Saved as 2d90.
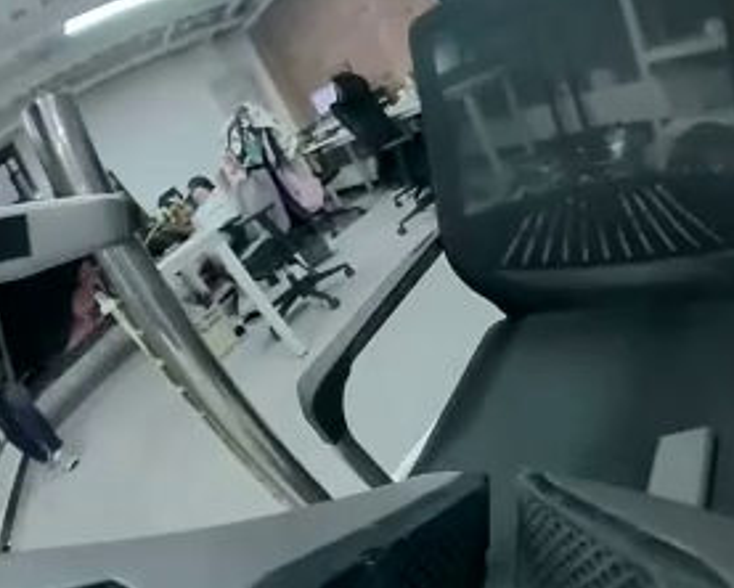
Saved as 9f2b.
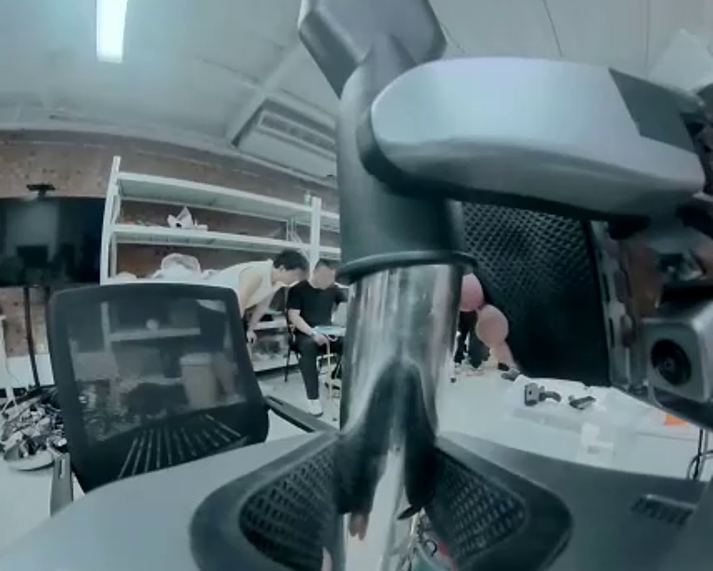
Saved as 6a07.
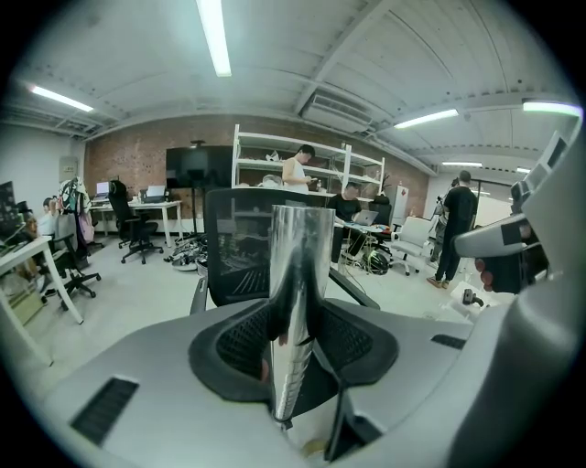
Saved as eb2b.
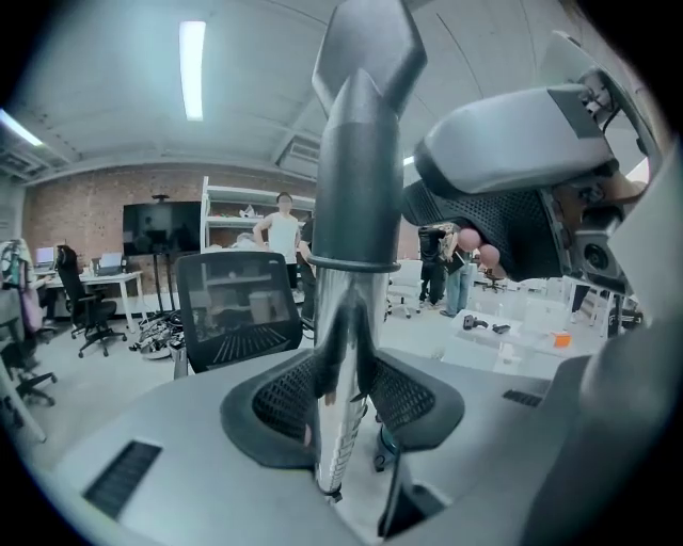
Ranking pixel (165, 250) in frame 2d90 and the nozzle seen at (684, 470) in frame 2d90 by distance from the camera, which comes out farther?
Pixel (165, 250) in frame 2d90.

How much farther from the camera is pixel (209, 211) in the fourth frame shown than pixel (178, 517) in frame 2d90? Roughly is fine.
0.5 m.

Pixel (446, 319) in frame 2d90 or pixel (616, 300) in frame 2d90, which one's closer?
Pixel (616, 300) in frame 2d90.

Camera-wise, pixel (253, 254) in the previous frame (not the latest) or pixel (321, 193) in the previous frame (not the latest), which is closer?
Pixel (253, 254) in the previous frame (not the latest).

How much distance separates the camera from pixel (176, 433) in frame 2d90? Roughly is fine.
Approx. 2.5 m.

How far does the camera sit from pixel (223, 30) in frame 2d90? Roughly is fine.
Approx. 5.1 m.

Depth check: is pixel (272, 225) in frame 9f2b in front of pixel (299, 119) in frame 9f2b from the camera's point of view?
No.

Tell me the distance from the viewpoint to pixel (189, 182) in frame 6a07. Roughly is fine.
Approx. 2.1 m.

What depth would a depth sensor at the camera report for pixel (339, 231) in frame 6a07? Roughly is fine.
Approx. 2.0 m.

